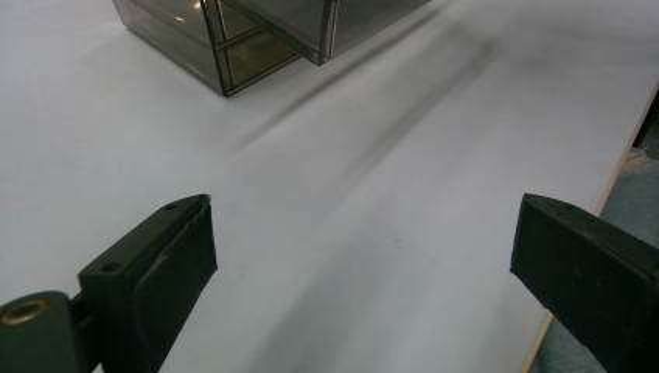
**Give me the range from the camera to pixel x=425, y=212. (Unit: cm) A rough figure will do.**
~18 cm

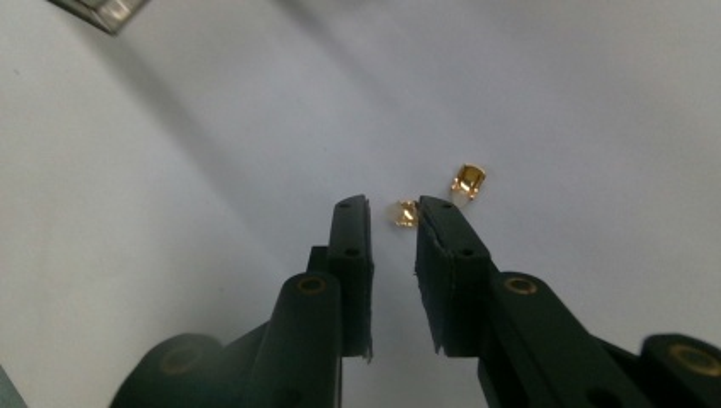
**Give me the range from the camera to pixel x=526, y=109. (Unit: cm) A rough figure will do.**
~13 cm

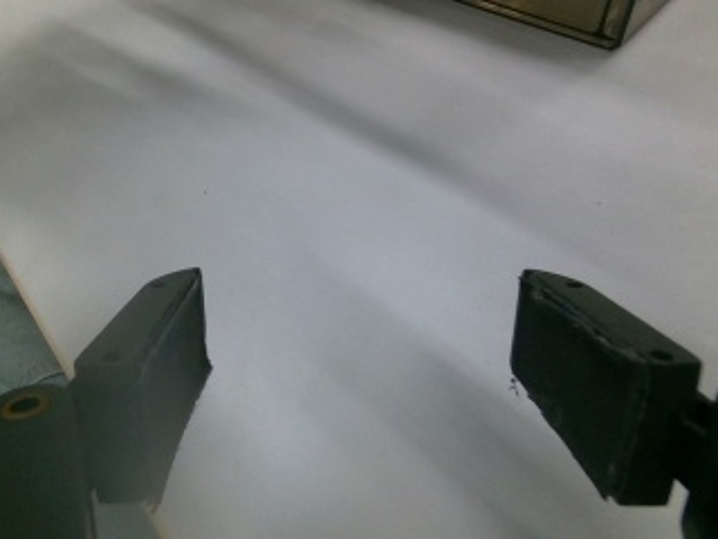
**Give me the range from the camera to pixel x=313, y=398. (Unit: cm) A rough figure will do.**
~14 cm

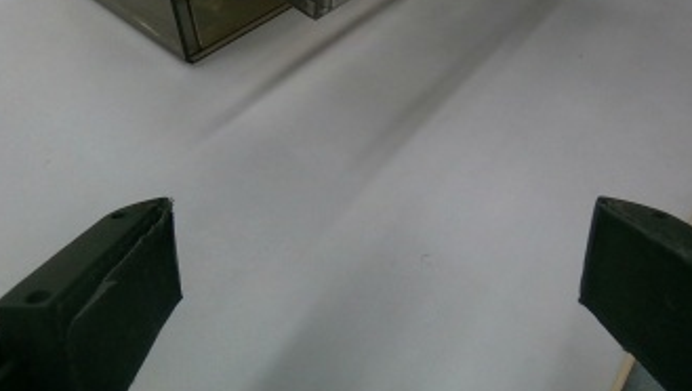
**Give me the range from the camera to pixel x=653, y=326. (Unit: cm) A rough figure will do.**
~8 cm

